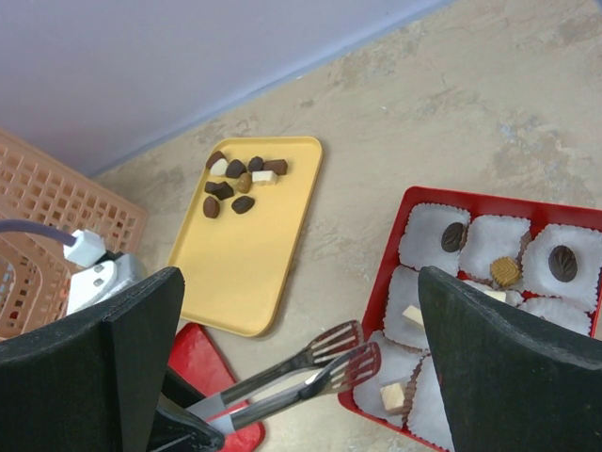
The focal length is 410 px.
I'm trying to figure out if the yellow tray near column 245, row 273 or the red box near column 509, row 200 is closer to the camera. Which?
red box
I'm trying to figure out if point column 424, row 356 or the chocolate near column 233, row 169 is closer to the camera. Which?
point column 424, row 356
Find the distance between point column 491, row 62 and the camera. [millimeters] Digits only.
546
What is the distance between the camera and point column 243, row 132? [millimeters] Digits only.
715
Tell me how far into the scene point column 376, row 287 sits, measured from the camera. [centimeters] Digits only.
45
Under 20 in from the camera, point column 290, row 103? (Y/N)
N
